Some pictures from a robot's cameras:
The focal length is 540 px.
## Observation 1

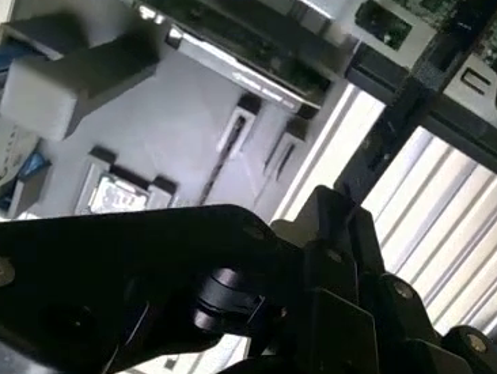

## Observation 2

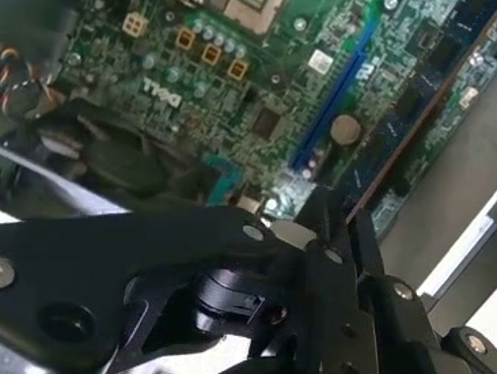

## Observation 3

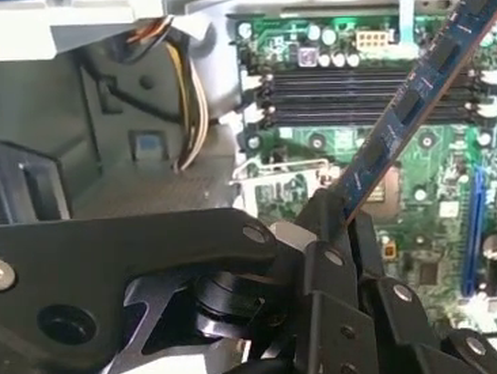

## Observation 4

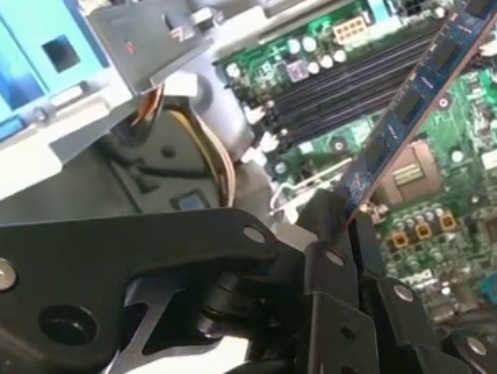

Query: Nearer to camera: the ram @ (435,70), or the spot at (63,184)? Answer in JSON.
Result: {"value": "ram @ (435,70)"}
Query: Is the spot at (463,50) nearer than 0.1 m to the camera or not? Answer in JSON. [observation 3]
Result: {"value": false}
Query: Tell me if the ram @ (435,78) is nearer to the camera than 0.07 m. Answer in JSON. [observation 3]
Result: {"value": false}
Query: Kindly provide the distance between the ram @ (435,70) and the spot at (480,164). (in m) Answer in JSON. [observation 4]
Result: {"value_m": 0.238}
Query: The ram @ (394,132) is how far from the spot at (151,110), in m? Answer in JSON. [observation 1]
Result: {"value_m": 0.262}
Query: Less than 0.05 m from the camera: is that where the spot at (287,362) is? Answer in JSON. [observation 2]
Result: {"value": false}
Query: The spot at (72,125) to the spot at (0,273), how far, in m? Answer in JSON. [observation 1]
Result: {"value_m": 0.190}
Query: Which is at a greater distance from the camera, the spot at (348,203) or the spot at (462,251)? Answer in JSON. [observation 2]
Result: {"value": "spot at (462,251)"}
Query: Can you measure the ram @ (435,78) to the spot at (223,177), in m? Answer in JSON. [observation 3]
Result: {"value_m": 0.221}
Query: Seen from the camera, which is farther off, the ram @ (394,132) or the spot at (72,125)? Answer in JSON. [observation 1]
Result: {"value": "spot at (72,125)"}
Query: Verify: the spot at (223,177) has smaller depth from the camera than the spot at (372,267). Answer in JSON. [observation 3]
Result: {"value": false}
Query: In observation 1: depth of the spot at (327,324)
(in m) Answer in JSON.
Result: {"value_m": 0.086}
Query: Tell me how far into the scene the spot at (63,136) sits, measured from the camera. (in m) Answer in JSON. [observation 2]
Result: {"value_m": 0.284}
